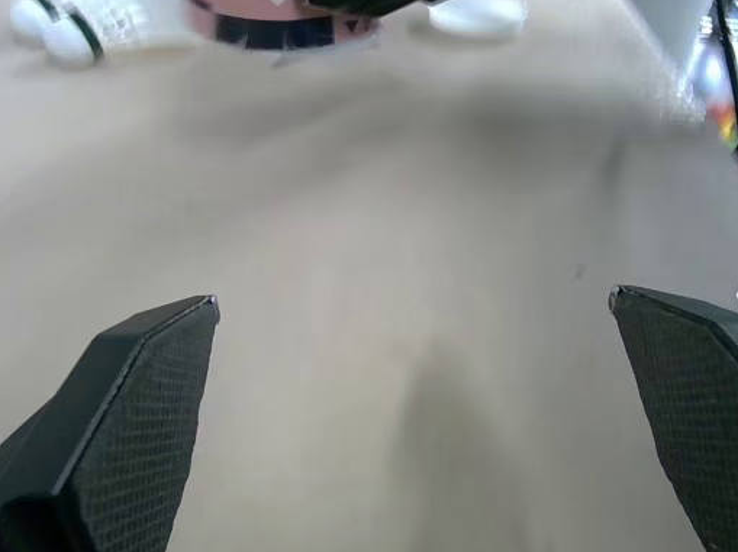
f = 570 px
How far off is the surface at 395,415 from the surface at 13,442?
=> 4.7 inches
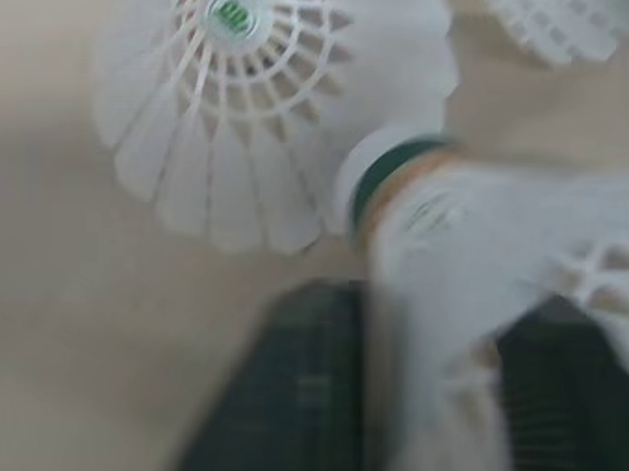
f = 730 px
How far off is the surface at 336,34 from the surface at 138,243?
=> 2.5 inches
